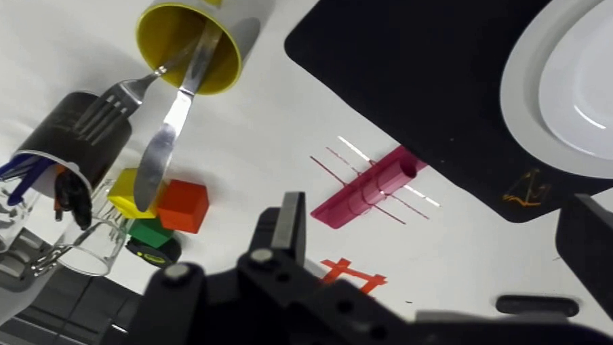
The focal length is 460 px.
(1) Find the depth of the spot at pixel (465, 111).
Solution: Approximately 45.0 cm.
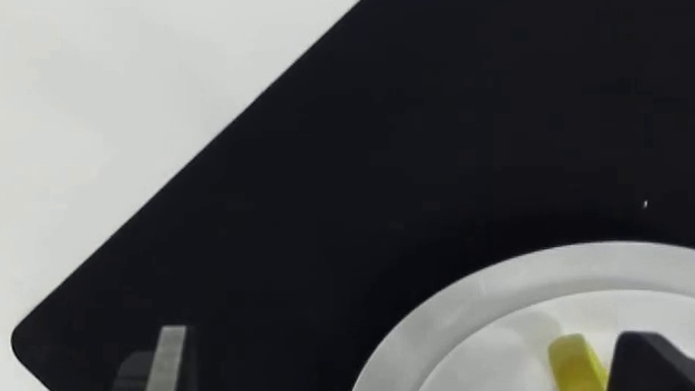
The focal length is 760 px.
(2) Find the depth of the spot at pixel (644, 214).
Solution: Approximately 35.0 cm.
